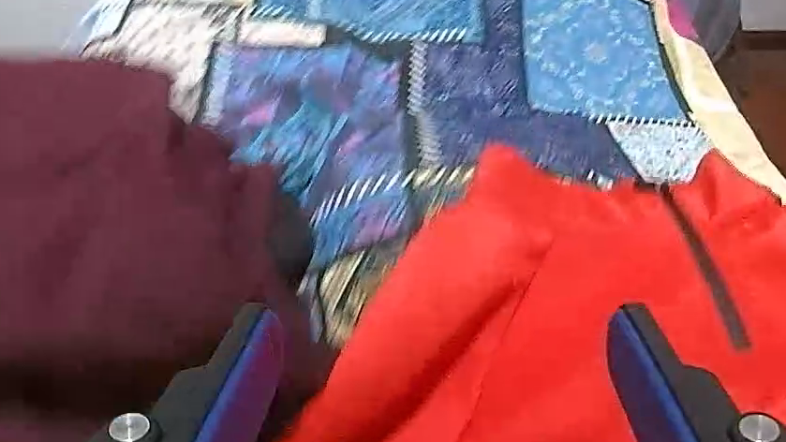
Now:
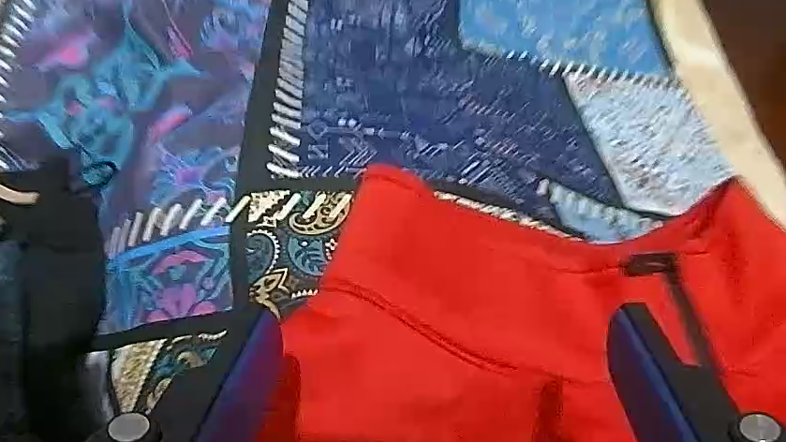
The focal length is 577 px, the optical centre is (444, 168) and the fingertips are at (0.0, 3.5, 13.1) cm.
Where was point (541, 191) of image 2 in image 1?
[591, 179]
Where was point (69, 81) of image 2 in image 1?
[268, 129]
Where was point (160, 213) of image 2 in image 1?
[357, 184]
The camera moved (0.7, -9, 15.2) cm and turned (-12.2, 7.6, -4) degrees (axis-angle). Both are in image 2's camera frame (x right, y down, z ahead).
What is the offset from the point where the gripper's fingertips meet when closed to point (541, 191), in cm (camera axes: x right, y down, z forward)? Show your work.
Same point in image 1: (591, 179)
Lens distortion: small
Corrected for the turn = (591, 179) rotated by (12.2, -7.6, 4) degrees = (516, 64)
Shift in y = 64 − 191 = -127 px
Pixels from centre = 64 − 168 = -104 px
Depth = (focal length × move down − pixels from centre × move ahead) ÷ shift = (577 × (-9) − (-104) × 15.2) ÷ (-127) = (-5193 − (-1580.8)) ÷ (-127) = -3612.2 ÷ (-127) = 28.4 cm
Right of the camera = (x − centre x) × depth ÷ focal length = (541 − 444) × 28.4 ÷ 577 = 4.8 cm
Down from the camera = (y − centre y) × depth ÷ focal length = (191 − 168) × 28.4 ÷ 577 = 1.1 cm
Offset = (right, down, depth) − fingertips = (4.8, 1.1, 28.4) − (0.0, 3.5, 13.1) = (4.8, -2.4, 15.3) cm
Is that point where the fingertips would close? no
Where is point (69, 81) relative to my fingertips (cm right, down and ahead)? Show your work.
Same point in image 1: (268, 129)
Lens distortion: too large to triangulate
Estimated depth ≈ 26.6 cm
Right of the camera ≈ -20.6 cm
Down from the camera ≈ -4.8 cm
Offset = (right, down, depth) − fingertips = (-20.6, -4.8, 26.6) − (0.0, 3.5, 13.1) = (-20.6, -8.3, 13.5) cm
Is that point where the fingertips would close? no
